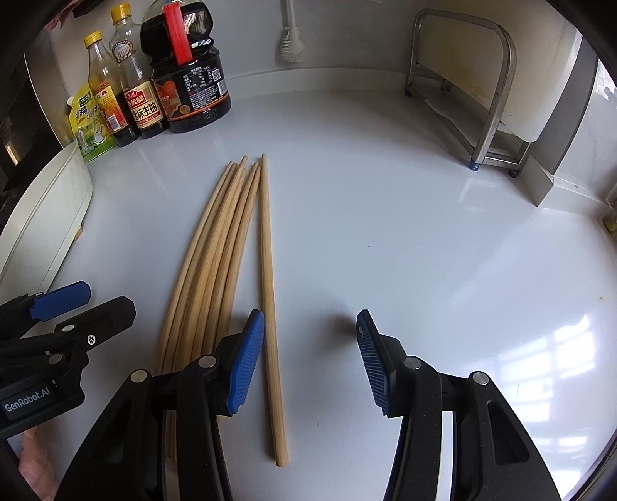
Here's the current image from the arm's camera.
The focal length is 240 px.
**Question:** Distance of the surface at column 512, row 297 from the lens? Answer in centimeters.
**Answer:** 12.5 cm

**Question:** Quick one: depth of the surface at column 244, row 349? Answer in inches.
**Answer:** 3.5 in

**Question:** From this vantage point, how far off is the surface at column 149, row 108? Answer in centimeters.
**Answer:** 24.1 cm

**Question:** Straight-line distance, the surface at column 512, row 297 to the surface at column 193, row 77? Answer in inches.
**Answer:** 15.8 in

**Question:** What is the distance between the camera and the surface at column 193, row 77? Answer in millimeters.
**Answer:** 203 mm

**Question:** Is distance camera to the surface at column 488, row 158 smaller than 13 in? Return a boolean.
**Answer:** true

